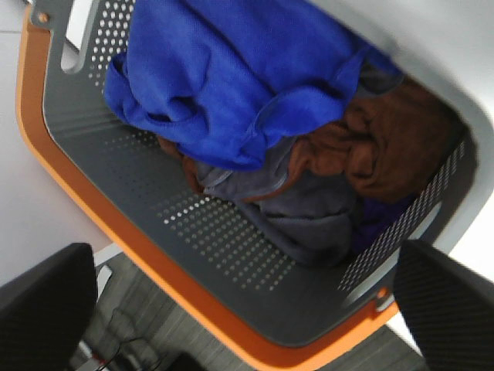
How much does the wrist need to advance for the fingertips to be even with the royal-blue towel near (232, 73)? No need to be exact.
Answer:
Approximately 0.29 meters.
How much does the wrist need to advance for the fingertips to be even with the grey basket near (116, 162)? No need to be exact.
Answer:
Approximately 0.30 meters.
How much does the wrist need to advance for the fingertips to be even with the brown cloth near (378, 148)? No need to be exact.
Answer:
Approximately 0.26 meters.
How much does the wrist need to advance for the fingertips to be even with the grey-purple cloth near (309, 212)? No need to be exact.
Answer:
Approximately 0.26 meters.
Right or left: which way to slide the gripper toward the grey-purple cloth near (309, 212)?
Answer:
Right, no doubt.
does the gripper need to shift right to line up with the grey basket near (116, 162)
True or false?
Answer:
False
